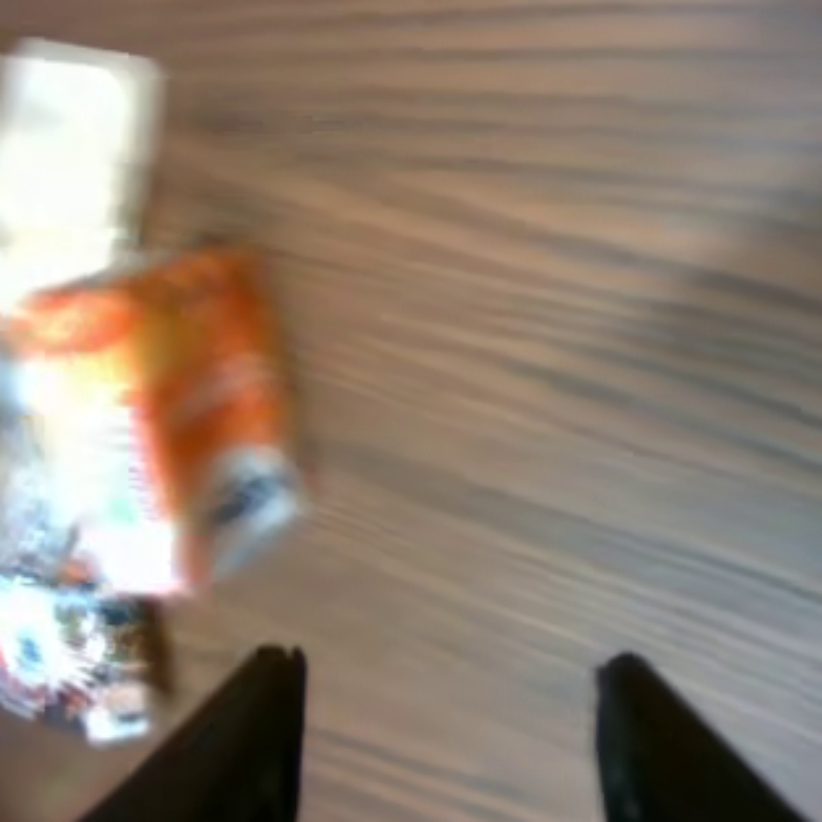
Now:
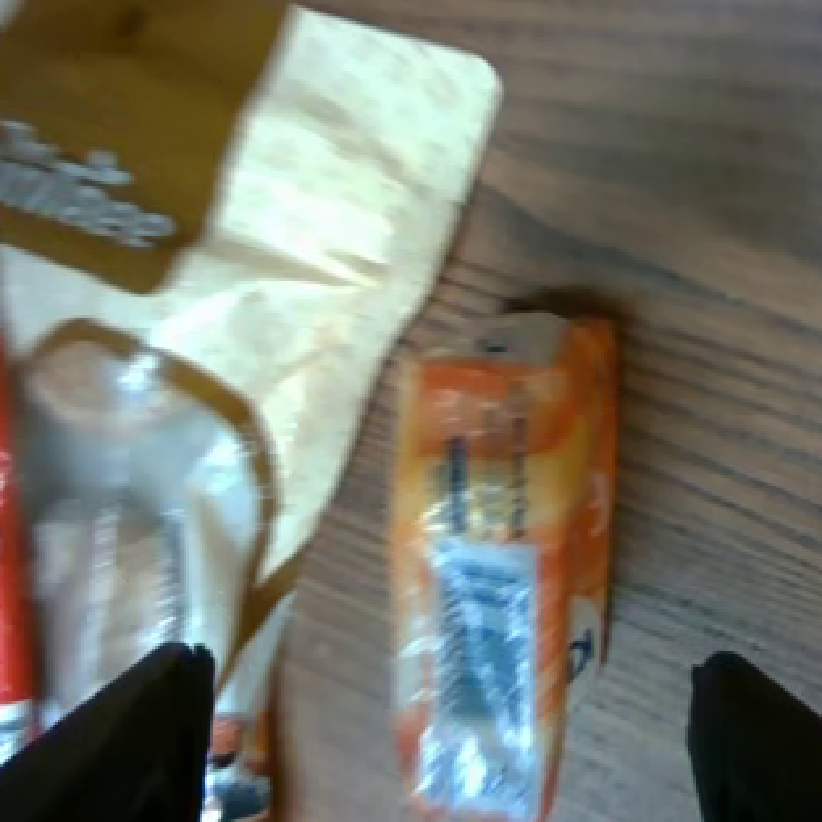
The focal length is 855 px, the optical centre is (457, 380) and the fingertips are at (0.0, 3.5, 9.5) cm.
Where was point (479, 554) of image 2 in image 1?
[110, 418]
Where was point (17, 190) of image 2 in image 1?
out of view
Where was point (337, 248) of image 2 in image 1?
[71, 217]
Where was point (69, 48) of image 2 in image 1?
out of view
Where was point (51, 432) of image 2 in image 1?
out of view
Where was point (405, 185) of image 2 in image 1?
[109, 161]
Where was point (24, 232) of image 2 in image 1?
out of view
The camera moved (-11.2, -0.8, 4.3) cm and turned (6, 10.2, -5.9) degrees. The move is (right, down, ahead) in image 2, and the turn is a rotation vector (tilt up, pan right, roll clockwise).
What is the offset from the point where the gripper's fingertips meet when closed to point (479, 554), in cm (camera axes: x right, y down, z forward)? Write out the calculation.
In image 1: (110, 418)
Lens distortion: small
With the camera's turn undone = (110, 418) rotated by (-6, -10.2, 5.9) degrees = (-94, 468)
Disparity in x = -94 - 479 = -573 px
Pixels from centre = -94 - 457 = -551 px
Depth = (focal length * move right - pixels from centre * move ahead) / disparity = (855 * (-11.2) - (-551) * 4.3) / (-573) = (-9576 - (-2369.3)) / (-573) = -7206.7 / (-573) = 12.6 cm
Right of the camera = (x - centre x) * depth / focal length = (479 - 457) * 12.6 / 855 = 0.3 cm
Down from the camera = (y - centre y) * depth / focal length = (554 - 380) * 12.6 / 855 = 2.6 cm
Offset = (right, down, depth) - fingertips = (0.3, 2.6, 12.6) - (0.0, 3.5, 9.5) = (0.3, -0.9, 3.1) cm
Would the fingertips close on that exact spot? no
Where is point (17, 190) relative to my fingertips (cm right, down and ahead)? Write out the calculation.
In image 1: out of view, so can't triangulate
Estimated depth ~ 17.0 cm
Right of the camera = (x - centre x) * depth / focal length = (17 - 457) * 17.0 / 855 = -8.7 cm
Down from the camera = (y - centre y) * depth / focal length = (190 - 380) * 17.0 / 855 = -3.8 cm
Offset = (right, down, depth) - fingertips = (-8.7, -3.8, 17.0) - (0.0, 3.5, 9.5) = (-8.7, -7.3, 7.5) cm
Would the fingertips close on that exact spot? no
